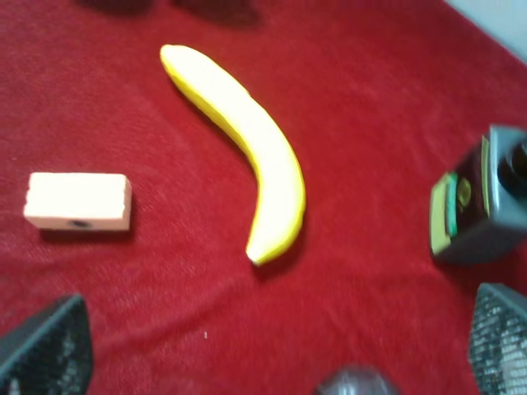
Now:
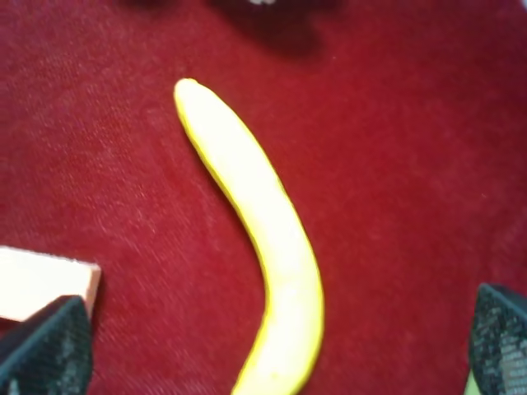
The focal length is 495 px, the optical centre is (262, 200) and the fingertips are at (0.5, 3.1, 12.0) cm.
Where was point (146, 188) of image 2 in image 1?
[154, 130]
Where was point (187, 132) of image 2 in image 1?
[176, 81]
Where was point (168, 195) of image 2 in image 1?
[171, 132]
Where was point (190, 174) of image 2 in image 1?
[185, 116]
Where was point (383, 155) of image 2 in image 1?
[323, 77]
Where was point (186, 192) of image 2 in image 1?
[184, 129]
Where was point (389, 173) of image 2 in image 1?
[331, 88]
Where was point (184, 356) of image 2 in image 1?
[205, 240]
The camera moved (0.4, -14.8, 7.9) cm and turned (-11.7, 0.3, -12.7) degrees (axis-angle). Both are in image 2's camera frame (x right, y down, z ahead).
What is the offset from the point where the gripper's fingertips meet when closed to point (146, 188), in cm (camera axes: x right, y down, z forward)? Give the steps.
In image 1: (154, 130)
Lens distortion: small
With the camera's turn undone = (154, 130) rotated by (11.7, -0.3, 12.7) degrees = (176, -1)
Disparity in y = -1 − 188 = -189 px
Pixels from centre = -1 − 200 = -201 px
Depth = (focal length × move down − pixels from centre × move ahead) ÷ disparity = (495 × (-14.8) − (-201) × 7.9) ÷ (-189) = (-7326 − (-1587.9)) ÷ (-189) = -5738.1 ÷ (-189) = 30.4 cm
Right of the camera = (x − centre x) × depth ÷ focal length = (146 − 262) × 30.4 ÷ 495 = -7.1 cm
Down from the camera = (y − centre y) × depth ÷ focal length = (188 − 200) × 30.4 ÷ 495 = -0.7 cm
Offset = (right, down, depth) − fingertips = (-7.1, -0.7, 30.4) − (0.5, 3.1, 12.0) = (-7.6, -3.8, 18.4) cm
Would the fingertips close on that exact spot? no
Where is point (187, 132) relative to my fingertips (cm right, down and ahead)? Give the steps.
In image 1: (176, 81)
Lens distortion: small
With the camera's turn undone = (176, 81) rotated by (11.7, -0.3, 12.7) degrees = (209, -51)
Disparity in y = -51 − 132 = -183 px
Pixels from centre = -51 − 200 = -251 px
Depth = (focal length × move down − pixels from centre × move ahead) ÷ disparity = (495 × (-14.8) − (-251) × 7.9) ÷ (-183) = (-7326 − (-1982.9)) ÷ (-183) = -5343.1 ÷ (-183) = 29.2 cm
Right of the camera = (x − centre x) × depth ÷ focal length = (187 − 262) × 29.2 ÷ 495 = -4.4 cm
Down from the camera = (y − centre y) × depth ÷ focal length = (132 − 200) × 29.2 ÷ 495 = -4.0 cm
Offset = (right, down, depth) − fingertips = (-4.4, -4.0, 29.2) − (0.5, 3.1, 12.0) = (-4.9, -7.1, 17.2) cm
Would the fingertips close on that exact spot? no
